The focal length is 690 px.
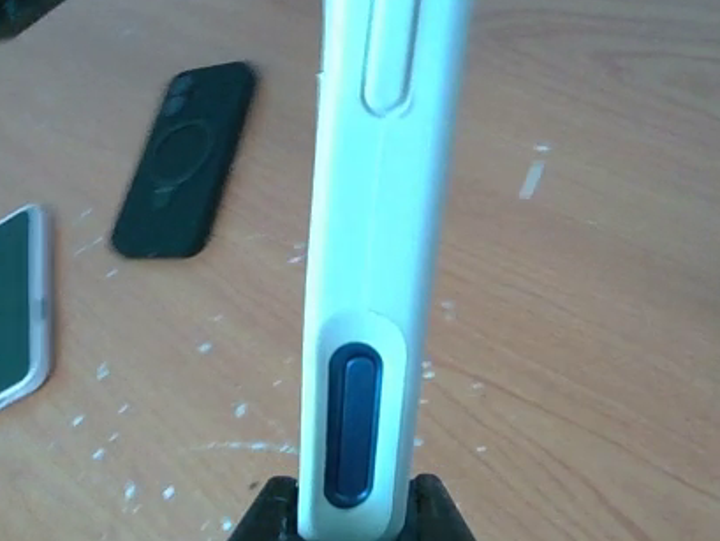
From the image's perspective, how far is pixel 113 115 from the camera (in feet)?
1.73

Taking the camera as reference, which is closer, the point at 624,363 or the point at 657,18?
the point at 624,363

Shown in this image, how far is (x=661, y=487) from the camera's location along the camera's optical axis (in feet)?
0.88

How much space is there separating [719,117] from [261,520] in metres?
0.33

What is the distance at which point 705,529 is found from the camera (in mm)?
255

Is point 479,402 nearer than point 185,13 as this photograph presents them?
Yes

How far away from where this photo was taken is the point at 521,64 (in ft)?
1.28

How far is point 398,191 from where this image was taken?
62mm

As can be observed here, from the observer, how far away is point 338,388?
70 millimetres

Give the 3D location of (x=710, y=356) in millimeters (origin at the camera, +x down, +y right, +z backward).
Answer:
(35, 142, -282)

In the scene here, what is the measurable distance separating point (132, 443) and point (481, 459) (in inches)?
7.65

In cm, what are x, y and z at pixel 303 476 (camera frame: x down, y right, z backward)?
(2.2, -0.6, -7.5)

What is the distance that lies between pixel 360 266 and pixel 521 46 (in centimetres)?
36.7

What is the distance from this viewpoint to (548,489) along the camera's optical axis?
0.28 m

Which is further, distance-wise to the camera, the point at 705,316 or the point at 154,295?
the point at 154,295

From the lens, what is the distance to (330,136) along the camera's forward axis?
61 mm

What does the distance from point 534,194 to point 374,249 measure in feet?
0.98
